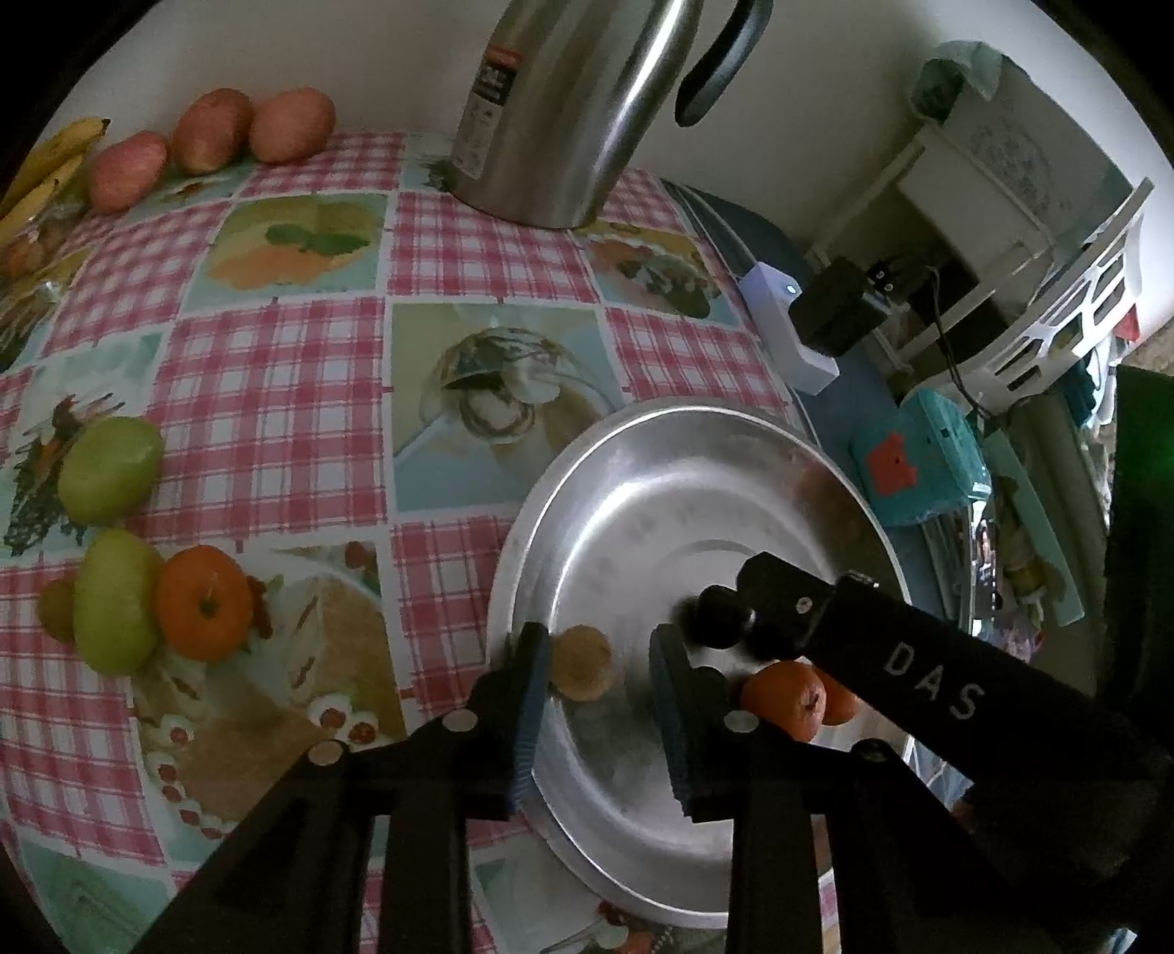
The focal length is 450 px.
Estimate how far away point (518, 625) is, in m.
0.138
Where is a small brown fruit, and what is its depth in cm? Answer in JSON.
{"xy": [580, 663], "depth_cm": 14.6}
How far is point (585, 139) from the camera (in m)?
0.210
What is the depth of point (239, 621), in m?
0.107
